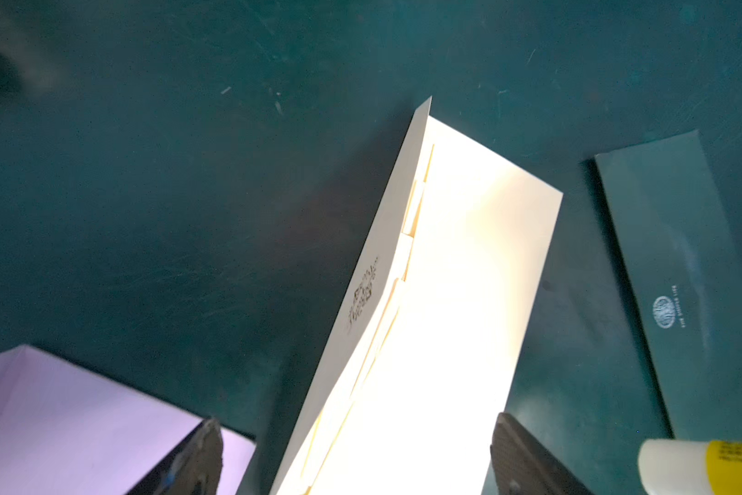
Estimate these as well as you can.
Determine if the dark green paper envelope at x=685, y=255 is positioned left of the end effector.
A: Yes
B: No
B: No
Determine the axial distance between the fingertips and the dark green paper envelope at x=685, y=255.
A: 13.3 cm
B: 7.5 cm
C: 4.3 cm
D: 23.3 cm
A: 13.3 cm
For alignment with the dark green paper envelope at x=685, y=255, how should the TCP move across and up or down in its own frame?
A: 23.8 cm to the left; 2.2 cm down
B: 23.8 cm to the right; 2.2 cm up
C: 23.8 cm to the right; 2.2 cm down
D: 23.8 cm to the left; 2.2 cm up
C: 23.8 cm to the right; 2.2 cm down
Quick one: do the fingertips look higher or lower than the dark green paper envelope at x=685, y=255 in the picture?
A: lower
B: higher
A: lower
